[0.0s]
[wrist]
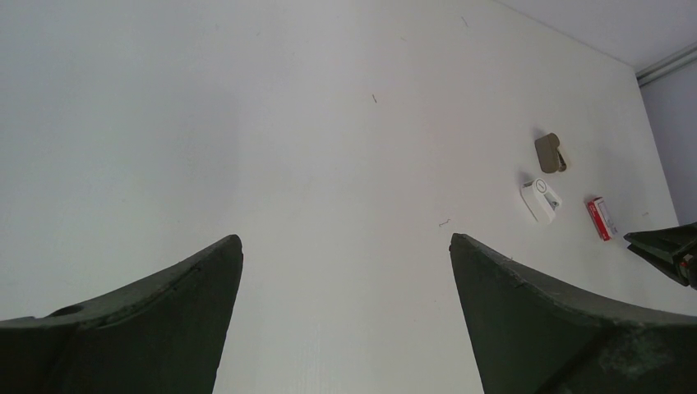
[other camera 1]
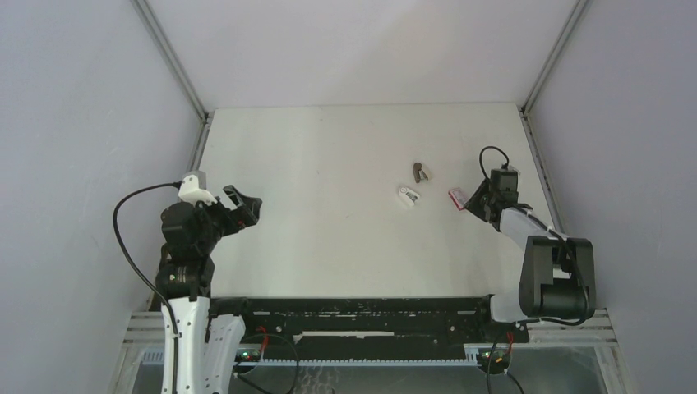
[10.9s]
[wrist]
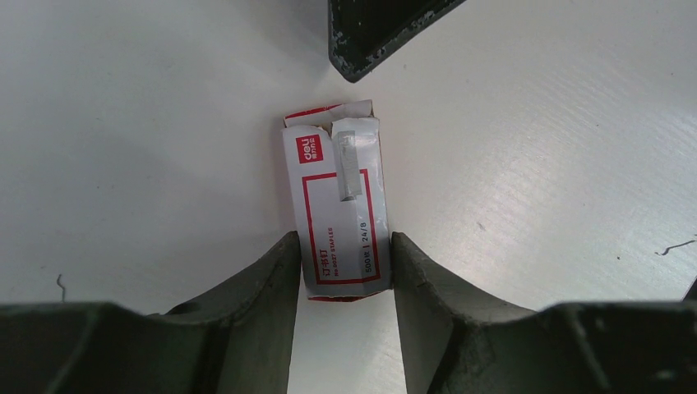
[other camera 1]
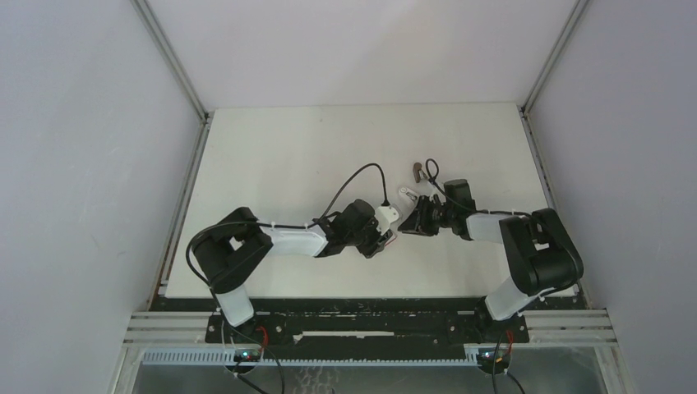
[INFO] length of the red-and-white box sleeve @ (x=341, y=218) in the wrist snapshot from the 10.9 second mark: 72 millimeters
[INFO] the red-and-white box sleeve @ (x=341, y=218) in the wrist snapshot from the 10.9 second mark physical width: 35 millimeters
